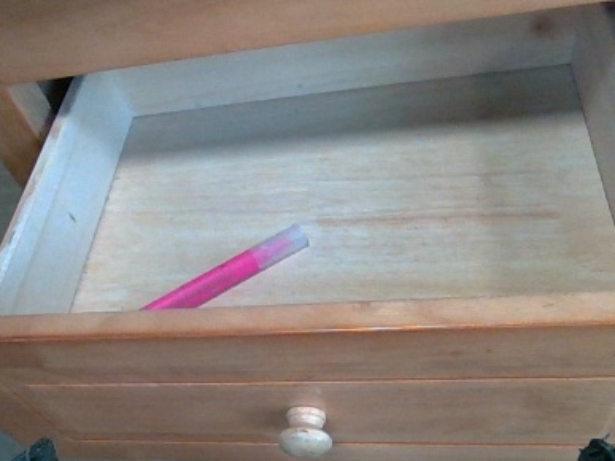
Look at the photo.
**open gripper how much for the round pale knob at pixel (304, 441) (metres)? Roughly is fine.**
0.02 m.

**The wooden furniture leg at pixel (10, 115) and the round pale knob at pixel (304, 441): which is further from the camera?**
The wooden furniture leg.

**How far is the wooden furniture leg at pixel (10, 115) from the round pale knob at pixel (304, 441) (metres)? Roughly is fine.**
0.28 m.

